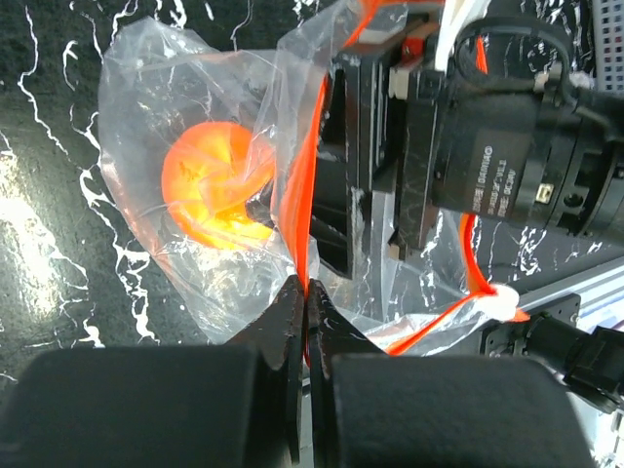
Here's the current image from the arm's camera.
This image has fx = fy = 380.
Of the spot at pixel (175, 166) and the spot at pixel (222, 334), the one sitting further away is the spot at pixel (222, 334).
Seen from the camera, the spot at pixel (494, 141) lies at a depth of 14 centimetres.
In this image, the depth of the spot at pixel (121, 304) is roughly 28 centimetres.
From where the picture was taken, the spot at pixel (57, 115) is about 23 centimetres away.
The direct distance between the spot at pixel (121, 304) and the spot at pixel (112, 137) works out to 12 centimetres.
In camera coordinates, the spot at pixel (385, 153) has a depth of 15 centimetres.
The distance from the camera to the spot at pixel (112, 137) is 25 centimetres.
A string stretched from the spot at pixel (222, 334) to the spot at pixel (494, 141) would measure 25 centimetres.
